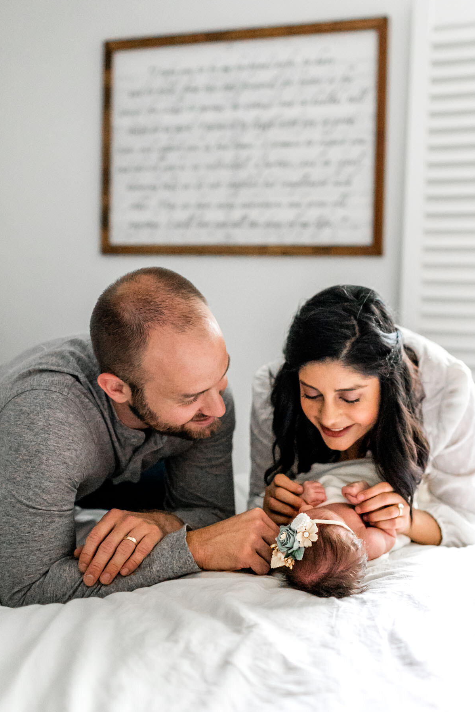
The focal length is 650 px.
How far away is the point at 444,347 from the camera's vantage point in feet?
7.07

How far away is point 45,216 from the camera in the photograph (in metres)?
2.66

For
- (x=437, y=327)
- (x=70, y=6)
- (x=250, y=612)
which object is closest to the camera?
(x=250, y=612)

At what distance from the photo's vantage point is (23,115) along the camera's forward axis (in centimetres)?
267

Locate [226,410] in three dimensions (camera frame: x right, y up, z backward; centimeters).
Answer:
(-3, -13, -156)

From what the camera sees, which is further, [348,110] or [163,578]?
[348,110]

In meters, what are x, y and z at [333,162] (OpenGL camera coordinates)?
(0.34, 0.68, -2.27)

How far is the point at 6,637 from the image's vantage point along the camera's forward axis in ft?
3.02

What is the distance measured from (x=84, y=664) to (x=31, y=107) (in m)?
2.41

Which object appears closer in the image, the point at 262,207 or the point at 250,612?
the point at 250,612

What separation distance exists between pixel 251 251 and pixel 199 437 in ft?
3.75

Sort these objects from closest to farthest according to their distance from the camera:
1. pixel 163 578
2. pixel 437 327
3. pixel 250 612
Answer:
pixel 250 612
pixel 163 578
pixel 437 327

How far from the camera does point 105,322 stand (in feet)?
4.23

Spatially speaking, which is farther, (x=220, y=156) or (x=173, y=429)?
(x=220, y=156)

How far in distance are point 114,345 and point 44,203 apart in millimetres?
1604

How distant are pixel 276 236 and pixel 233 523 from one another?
133 centimetres

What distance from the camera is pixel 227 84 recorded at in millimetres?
2380

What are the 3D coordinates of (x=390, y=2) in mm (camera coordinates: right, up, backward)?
(519, 1200, -2192)

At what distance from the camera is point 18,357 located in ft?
5.24

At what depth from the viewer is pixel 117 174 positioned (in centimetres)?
253

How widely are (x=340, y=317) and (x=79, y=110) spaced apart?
175 cm

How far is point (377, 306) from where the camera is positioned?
1408 millimetres

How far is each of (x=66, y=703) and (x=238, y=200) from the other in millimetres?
1929
